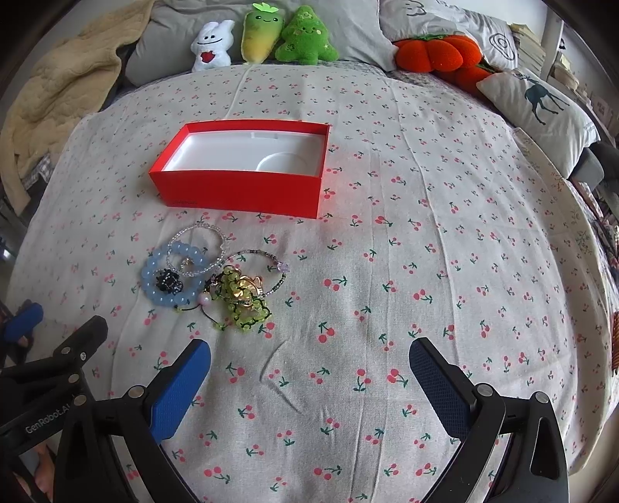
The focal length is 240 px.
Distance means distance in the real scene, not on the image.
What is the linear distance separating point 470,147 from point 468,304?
32.9cm

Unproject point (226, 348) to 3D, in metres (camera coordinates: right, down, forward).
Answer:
(-0.064, 0.058, 0.168)

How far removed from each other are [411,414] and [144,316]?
0.770 ft

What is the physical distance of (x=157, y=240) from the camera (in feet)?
0.691

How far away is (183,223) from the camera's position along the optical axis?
0.223 meters

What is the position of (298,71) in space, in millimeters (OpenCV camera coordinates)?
(-24, -395, 346)

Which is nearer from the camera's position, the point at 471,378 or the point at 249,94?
the point at 471,378

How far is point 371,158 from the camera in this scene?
27.4 centimetres

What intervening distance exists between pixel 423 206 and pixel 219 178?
22.0 cm

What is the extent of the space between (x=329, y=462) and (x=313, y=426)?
3.1 cm

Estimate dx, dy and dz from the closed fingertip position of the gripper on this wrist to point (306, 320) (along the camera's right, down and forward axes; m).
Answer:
(-0.005, 0.002, 0.054)

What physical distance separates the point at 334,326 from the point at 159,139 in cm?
38.5

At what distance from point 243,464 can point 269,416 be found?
0.043m

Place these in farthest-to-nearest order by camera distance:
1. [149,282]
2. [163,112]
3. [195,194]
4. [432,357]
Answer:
[163,112]
[195,194]
[149,282]
[432,357]

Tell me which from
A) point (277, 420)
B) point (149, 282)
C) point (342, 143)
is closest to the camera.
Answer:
point (277, 420)

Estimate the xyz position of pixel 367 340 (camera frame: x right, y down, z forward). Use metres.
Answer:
(0.044, 0.053, 0.175)

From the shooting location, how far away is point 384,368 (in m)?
0.163

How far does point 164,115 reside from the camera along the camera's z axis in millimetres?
321

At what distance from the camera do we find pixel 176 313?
179 millimetres

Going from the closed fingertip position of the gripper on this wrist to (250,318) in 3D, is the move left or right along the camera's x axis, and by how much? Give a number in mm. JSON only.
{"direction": "left", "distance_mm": 48}

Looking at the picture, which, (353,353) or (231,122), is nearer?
(353,353)

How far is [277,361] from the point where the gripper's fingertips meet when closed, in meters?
0.052

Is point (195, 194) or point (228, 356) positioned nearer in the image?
point (228, 356)

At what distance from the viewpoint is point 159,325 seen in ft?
0.562

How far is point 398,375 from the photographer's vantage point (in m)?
0.160

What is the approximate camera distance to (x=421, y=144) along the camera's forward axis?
31.5 centimetres

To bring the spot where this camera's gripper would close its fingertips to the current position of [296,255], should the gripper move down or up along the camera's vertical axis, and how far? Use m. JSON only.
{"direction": "up", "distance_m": 0.051}
